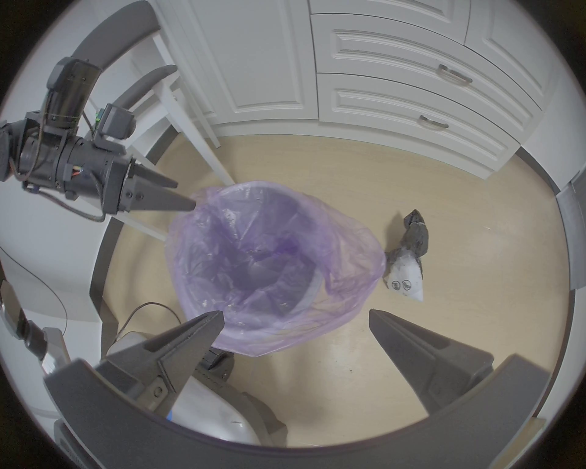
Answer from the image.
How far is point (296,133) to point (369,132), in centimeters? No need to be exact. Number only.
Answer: 30
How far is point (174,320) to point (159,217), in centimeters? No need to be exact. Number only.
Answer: 46
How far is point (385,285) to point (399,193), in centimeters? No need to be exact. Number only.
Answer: 30
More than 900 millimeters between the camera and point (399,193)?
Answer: No.
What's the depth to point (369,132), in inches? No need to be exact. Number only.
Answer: 20
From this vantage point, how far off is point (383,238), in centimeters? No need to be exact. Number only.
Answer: 42
